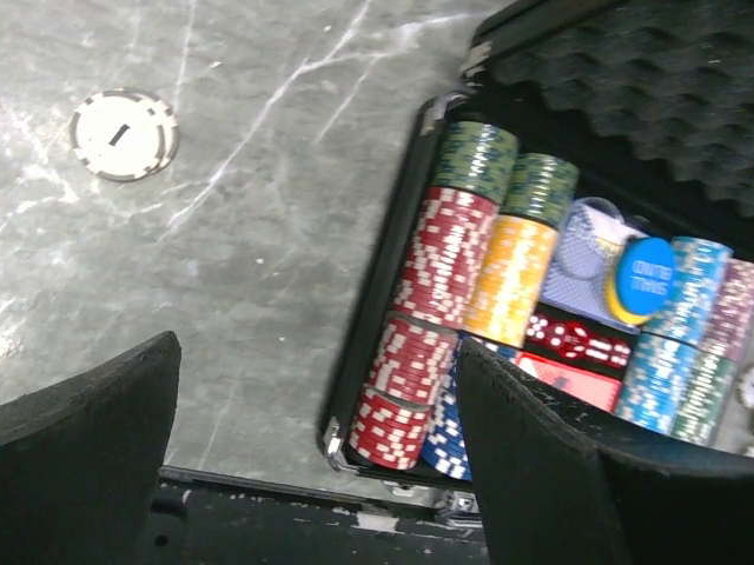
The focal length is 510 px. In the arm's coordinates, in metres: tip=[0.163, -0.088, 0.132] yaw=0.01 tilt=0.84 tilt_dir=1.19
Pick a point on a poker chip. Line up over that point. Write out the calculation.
Poker chip: pixel (120, 124)
Spot straight below the gripper: (233, 291)
Error right in the picture ≈ -0.051 m
Error up in the picture ≈ 0.080 m
Picture right, in the arm's axes = (cos(yaw), sin(yaw)) = (cos(0.01), sin(0.01)) = (1.000, 0.010)
Picture up, in the arm's axes = (-sin(yaw), cos(yaw)) = (-0.010, 1.000)
Move = error right · picture right + error up · picture up = -0.051 · (1.000, 0.010) + 0.080 · (-0.010, 1.000) = (-0.052, 0.079) m
Goal = tip + move = (0.163, -0.088) + (-0.052, 0.079) = (0.111, -0.009) m
Distance to move = √((-0.052)² + 0.079²) = 0.095 m
Already lined up (within 0.02 m)? 0.095 ≥ 0.02, so no
